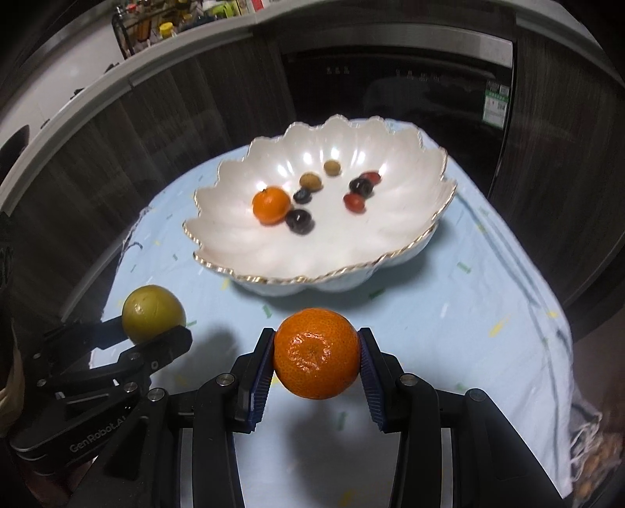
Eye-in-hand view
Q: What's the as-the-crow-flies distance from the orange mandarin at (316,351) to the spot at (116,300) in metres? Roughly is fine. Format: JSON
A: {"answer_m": 0.35}
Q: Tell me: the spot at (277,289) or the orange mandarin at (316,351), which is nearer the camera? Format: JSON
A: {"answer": "orange mandarin at (316,351)"}
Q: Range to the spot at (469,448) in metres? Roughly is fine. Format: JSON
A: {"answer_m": 0.04}
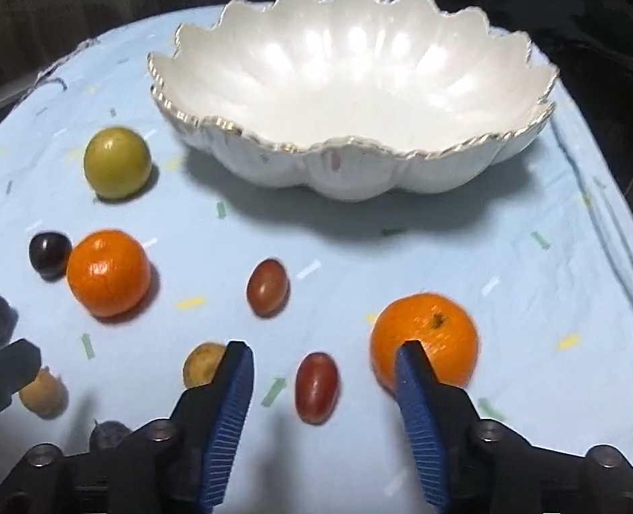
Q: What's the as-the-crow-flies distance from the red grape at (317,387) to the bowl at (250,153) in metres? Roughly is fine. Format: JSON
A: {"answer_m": 0.11}
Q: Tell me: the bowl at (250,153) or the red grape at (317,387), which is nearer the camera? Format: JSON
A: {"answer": "red grape"}
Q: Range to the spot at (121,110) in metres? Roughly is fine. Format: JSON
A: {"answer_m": 0.33}
